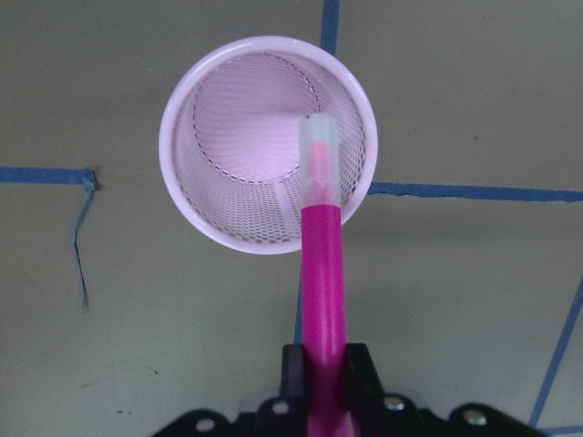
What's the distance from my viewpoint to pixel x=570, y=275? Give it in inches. Depth: 13.8 inches.
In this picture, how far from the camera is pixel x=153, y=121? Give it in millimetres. I'd estimate 256 millimetres.
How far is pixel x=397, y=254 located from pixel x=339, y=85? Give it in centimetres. About 17.3 centimetres apart.
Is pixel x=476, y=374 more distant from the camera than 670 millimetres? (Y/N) N
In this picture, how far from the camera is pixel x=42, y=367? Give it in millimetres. Its depth is about 308 millimetres.
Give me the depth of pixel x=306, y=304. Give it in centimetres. 15.7 centimetres.
